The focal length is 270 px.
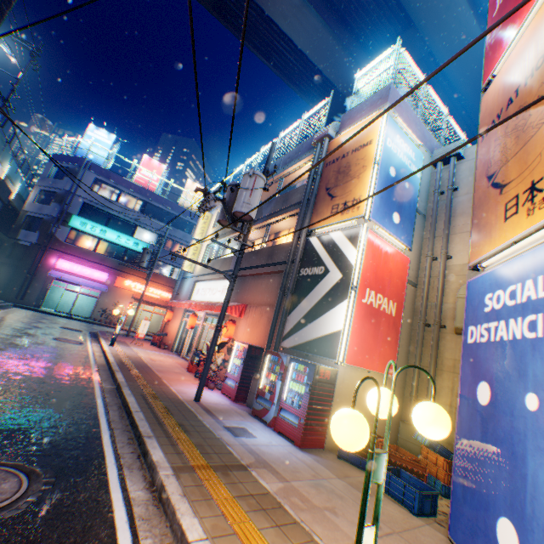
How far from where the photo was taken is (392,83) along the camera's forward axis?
35.4 feet

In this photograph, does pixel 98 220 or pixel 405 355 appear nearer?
pixel 405 355

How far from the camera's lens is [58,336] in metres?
14.9

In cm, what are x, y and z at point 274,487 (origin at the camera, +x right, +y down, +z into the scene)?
(4, 367, 464)

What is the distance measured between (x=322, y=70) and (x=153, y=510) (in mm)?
27690

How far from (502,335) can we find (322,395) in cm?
457

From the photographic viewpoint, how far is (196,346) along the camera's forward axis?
656 inches

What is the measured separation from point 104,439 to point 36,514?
85.1 inches

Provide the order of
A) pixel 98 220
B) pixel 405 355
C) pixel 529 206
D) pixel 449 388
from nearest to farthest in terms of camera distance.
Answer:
pixel 529 206 → pixel 449 388 → pixel 405 355 → pixel 98 220

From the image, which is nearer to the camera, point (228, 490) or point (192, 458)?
point (228, 490)

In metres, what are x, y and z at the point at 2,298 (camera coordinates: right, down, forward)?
(-24.87, 2.47, 25.14)

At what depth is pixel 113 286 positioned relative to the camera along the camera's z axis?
97.4 ft

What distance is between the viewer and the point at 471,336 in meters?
4.86

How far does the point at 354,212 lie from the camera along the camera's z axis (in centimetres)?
919

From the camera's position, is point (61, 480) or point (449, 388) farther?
point (449, 388)

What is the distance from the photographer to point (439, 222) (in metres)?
10.7

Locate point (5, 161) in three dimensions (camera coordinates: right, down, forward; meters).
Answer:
(-22.03, -9.10, 22.48)

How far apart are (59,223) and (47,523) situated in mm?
31037

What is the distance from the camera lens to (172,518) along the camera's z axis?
3.45 m

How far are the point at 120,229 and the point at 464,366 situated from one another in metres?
33.7

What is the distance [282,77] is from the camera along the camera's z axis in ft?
83.0

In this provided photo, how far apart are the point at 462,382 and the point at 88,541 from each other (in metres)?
5.77

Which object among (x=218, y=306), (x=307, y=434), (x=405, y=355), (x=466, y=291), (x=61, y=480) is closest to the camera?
(x=61, y=480)
